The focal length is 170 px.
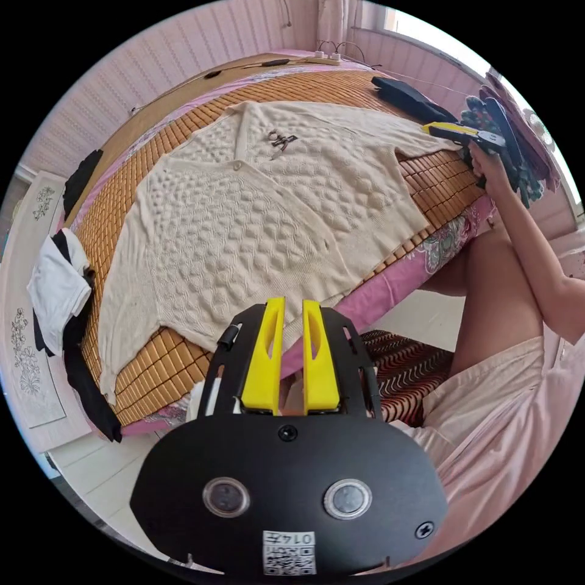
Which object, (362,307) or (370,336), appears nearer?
(362,307)

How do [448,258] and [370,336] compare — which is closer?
[448,258]

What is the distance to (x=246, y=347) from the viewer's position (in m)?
0.081

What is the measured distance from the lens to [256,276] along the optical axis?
0.748 feet

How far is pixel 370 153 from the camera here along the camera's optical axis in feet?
0.774

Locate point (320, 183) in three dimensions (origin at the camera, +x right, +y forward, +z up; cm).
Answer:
(3.9, 23.7, 18.1)

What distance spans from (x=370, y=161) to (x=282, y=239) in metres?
0.227

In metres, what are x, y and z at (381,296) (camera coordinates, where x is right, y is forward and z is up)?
(0.130, 0.244, 0.002)

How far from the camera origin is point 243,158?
0.254m

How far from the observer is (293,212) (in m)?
0.233

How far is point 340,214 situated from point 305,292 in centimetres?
12.7

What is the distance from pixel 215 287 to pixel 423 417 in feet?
1.331

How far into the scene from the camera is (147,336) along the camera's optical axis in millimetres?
231

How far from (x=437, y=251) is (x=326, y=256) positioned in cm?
21.6

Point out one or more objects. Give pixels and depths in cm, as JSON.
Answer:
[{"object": "bamboo mat", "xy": [152, 347], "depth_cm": 23.9}, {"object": "beige sweater", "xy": [255, 213], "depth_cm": 23.7}]

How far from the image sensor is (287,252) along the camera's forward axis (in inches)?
8.97

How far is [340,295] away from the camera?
8.87 inches
